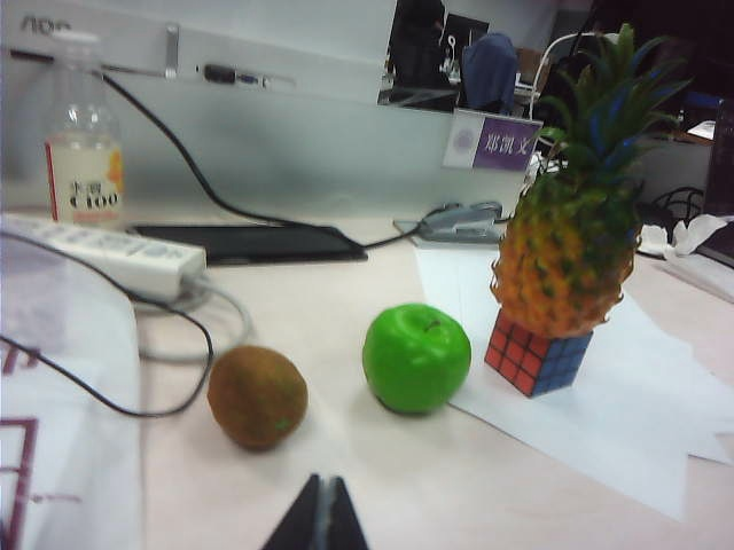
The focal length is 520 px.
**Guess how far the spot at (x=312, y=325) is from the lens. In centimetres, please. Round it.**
The range from the camera to the spot at (x=312, y=325) is 48 centimetres.

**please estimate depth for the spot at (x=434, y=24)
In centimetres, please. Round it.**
The range from the camera to the spot at (x=434, y=24) is 235 centimetres.

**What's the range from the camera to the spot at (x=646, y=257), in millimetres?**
From the lens, the spot at (x=646, y=257) is about 867 millimetres away.

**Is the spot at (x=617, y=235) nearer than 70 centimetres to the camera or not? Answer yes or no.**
yes

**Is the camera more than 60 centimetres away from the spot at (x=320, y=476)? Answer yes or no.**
no

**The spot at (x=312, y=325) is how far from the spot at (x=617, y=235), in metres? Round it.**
distance from the spot at (x=617, y=235) to the spot at (x=312, y=325) is roughly 0.26 metres

